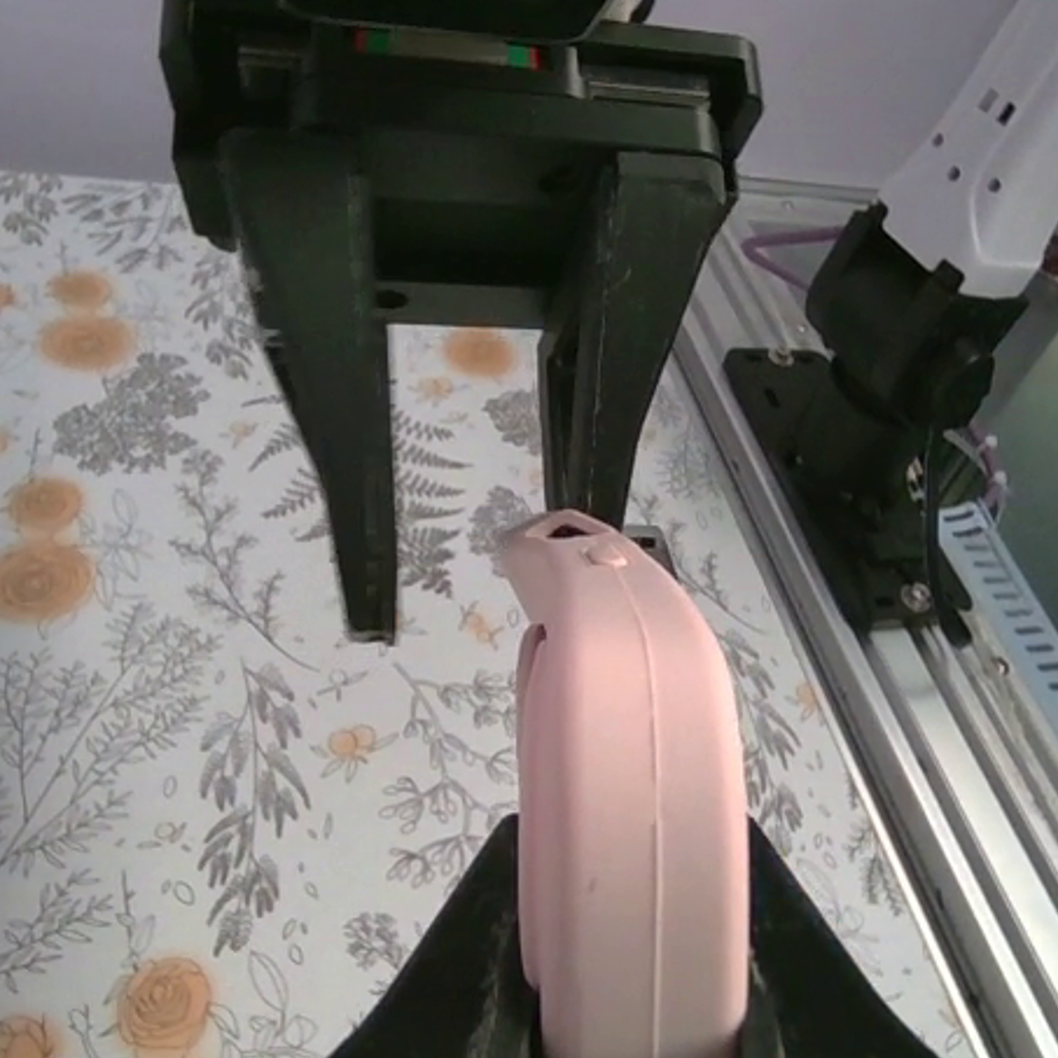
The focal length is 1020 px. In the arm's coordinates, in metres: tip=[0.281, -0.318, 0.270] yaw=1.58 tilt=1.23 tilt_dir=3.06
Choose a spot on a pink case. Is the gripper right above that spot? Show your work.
Pink case: pixel (631, 753)
Where the gripper would land: (623, 869)
Offset right in the picture ~ -0.008 m
Offset up in the picture ~ -0.007 m (as if seen from straight overhead; perspective puts the point's pixel above the landing spot)
Picture right, in the arm's axes = (cos(yaw), sin(yaw)) = (cos(1.58), sin(1.58)) = (-0.009, 1.000)
Picture up, in the arm's axes = (-sin(yaw), cos(yaw)) = (-1.000, -0.009)
Move = offset right * picture right + offset up * picture up = -0.008 * (-0.009, 1.000) + (-0.007) * (-1.000, -0.009) = (0.007, -0.008) m
Goal = tip + move = (0.281, -0.318) + (0.007, -0.008) = (0.288, -0.326) m
Distance to move = sqrt(0.007**2 + (-0.008)**2) = 0.011 m
Lined up (within 0.02 m)? 0.011 < 0.02, so yes
